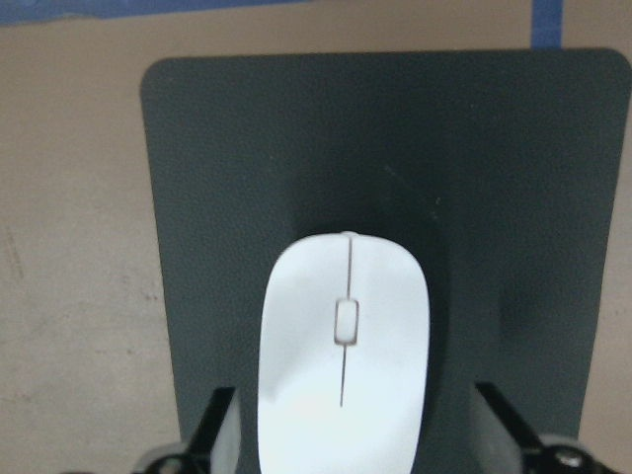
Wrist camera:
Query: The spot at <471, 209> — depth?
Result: about 165 millimetres
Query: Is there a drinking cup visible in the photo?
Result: No, there is not.
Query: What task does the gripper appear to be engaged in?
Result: Picking up or placing a computer mouse.
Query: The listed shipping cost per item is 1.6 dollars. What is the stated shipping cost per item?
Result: 1.6 dollars
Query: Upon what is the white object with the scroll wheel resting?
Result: A dark mat.
